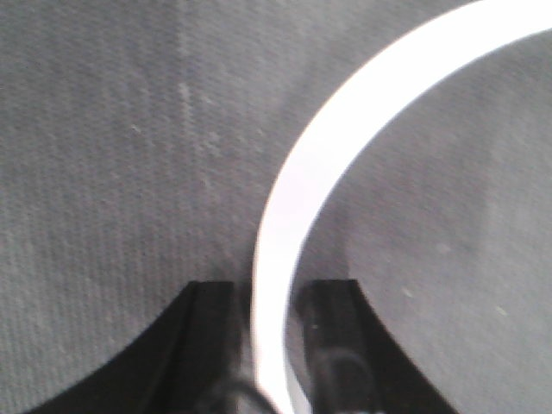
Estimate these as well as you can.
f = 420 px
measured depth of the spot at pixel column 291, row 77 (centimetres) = 10.6
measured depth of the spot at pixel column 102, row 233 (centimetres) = 11.7
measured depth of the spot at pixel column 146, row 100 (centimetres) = 10.8
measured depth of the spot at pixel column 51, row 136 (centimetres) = 11.1
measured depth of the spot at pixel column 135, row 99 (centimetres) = 10.8
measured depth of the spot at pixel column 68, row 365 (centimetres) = 12.4
